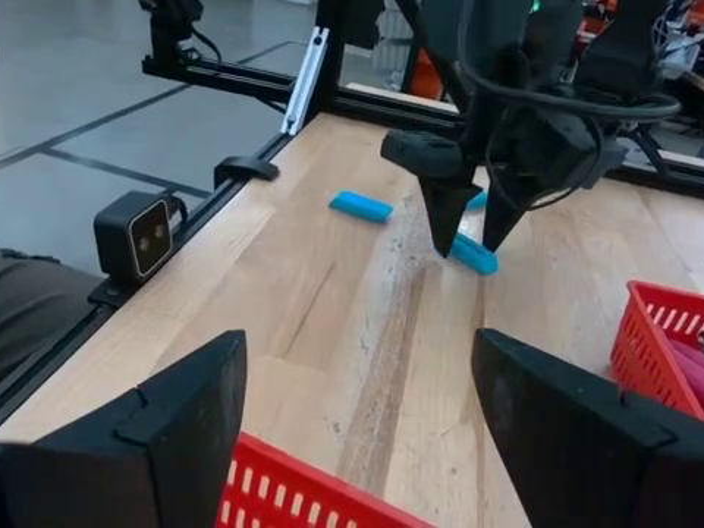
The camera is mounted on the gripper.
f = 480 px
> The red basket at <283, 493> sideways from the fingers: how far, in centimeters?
2.1 centimeters left.
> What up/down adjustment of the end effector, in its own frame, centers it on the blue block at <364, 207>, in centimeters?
4.7 centimeters down.
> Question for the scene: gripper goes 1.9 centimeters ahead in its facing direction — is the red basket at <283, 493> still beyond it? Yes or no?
Yes.
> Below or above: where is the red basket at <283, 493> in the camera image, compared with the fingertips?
Below.
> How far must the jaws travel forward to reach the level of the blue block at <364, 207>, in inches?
13.0 inches.
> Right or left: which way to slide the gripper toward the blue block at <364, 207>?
Right.
